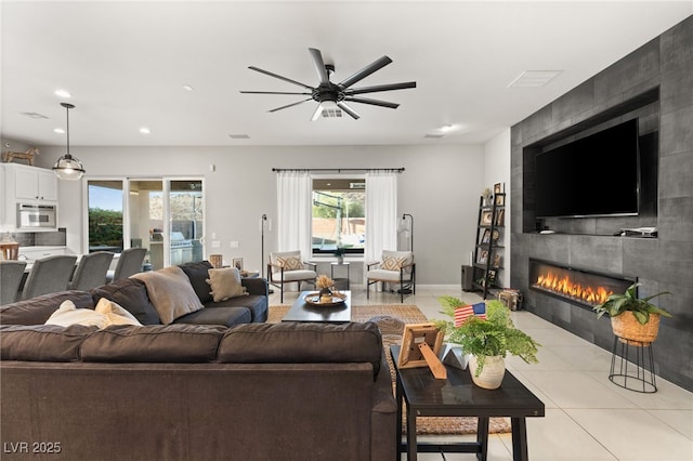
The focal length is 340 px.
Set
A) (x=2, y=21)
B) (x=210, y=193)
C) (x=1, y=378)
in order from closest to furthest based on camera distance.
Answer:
(x=1, y=378)
(x=2, y=21)
(x=210, y=193)

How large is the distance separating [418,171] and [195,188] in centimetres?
439

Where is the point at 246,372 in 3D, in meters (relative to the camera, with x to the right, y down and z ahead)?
(-0.39, 0.56, 1.33)

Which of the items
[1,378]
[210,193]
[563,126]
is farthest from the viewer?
[210,193]

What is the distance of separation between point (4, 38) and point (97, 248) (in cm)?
482

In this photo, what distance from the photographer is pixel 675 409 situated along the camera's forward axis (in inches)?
92.8

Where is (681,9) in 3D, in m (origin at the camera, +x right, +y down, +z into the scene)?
(2.43, -1.60, 2.44)

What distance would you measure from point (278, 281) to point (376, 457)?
181 inches

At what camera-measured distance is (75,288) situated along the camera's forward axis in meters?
3.74

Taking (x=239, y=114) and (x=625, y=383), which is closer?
(x=625, y=383)

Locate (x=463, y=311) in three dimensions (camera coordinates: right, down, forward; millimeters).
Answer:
(542, 372, 1558)

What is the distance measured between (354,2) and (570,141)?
11.5 feet

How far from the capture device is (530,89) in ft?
12.6

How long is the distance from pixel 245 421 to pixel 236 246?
5.58 metres

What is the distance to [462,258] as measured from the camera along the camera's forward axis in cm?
657

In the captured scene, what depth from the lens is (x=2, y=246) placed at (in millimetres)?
3969

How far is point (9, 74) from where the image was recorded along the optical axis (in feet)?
11.1

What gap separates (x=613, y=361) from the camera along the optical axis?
2787mm

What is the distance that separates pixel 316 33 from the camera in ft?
8.87

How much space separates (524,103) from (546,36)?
1685 mm

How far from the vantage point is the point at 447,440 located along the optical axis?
2002 mm

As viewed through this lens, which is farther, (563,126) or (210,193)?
(210,193)

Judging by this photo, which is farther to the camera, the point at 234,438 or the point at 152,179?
the point at 152,179
